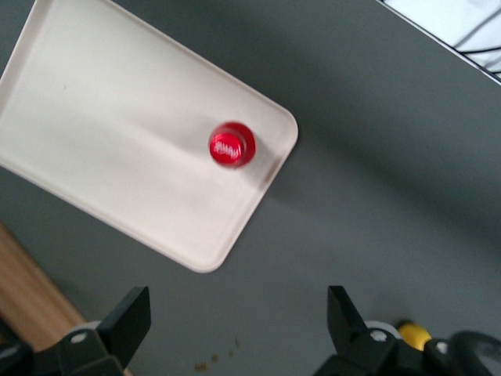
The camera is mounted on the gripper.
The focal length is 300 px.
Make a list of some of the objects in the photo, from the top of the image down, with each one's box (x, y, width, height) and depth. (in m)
white plastic tray: [0, 0, 297, 272], 0.417 m
red bottle: [209, 121, 47, 47], 0.305 m
brown wooden board: [0, 223, 86, 129], 0.404 m

